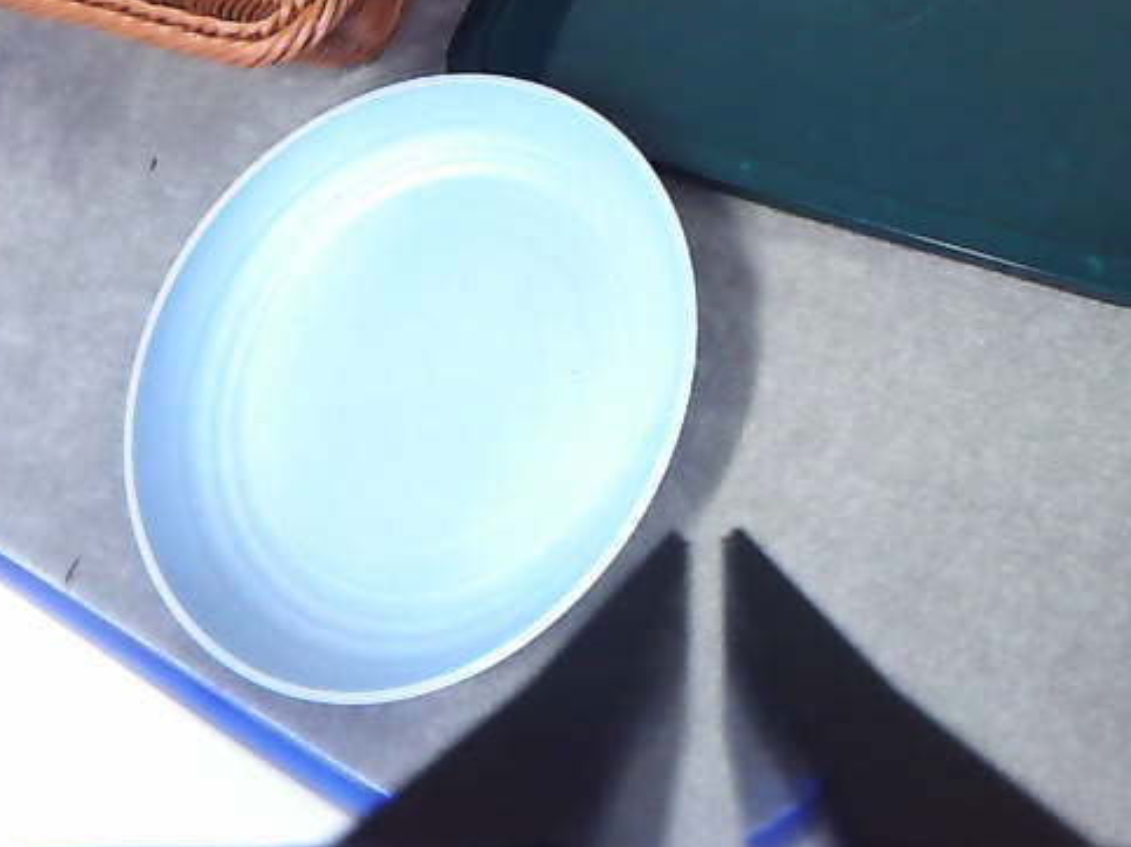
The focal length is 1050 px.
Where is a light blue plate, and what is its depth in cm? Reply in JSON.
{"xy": [415, 368], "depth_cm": 35.2}
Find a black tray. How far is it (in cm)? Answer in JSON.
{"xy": [982, 17], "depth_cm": 32.3}
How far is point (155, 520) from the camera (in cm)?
33.8
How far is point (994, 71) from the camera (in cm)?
31.7
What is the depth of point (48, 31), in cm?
46.9
